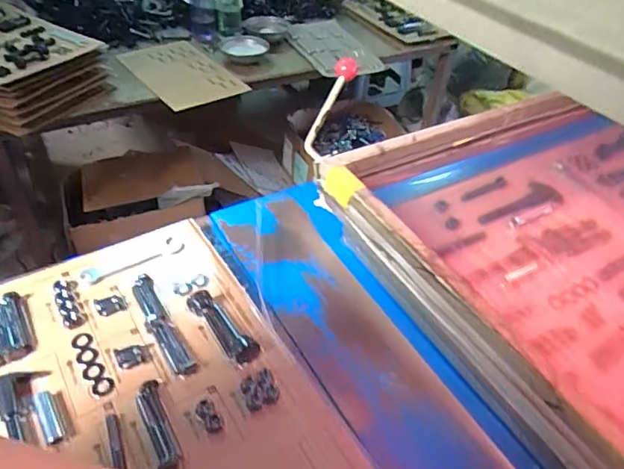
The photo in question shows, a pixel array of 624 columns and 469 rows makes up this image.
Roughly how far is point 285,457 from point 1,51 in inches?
48.58

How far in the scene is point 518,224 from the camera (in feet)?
2.248

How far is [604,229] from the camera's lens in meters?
0.697

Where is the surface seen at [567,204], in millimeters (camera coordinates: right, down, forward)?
(371, -44, 724)

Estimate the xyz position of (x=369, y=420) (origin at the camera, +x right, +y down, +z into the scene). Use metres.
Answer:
(0.058, 0.186, 0.499)

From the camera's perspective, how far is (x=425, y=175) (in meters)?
0.721

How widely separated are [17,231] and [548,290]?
154.3cm

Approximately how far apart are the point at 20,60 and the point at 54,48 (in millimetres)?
98

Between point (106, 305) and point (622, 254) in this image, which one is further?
point (622, 254)

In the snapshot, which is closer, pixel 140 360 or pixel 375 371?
pixel 140 360

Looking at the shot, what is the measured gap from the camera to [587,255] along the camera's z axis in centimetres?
65.6

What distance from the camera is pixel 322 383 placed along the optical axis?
20.45 inches

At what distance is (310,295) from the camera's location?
0.618 m

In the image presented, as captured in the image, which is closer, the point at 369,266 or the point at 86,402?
the point at 86,402

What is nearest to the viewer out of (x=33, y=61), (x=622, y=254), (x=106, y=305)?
(x=106, y=305)

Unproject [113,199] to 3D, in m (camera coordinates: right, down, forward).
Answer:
(-0.698, -0.122, 1.751)

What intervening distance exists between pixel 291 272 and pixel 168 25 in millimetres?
1418

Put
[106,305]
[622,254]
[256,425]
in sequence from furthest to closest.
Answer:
1. [622,254]
2. [106,305]
3. [256,425]

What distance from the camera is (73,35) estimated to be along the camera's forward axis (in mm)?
1300

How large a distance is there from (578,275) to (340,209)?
311mm

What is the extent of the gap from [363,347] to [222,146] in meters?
2.002

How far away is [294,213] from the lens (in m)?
0.735

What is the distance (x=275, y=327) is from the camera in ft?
1.805
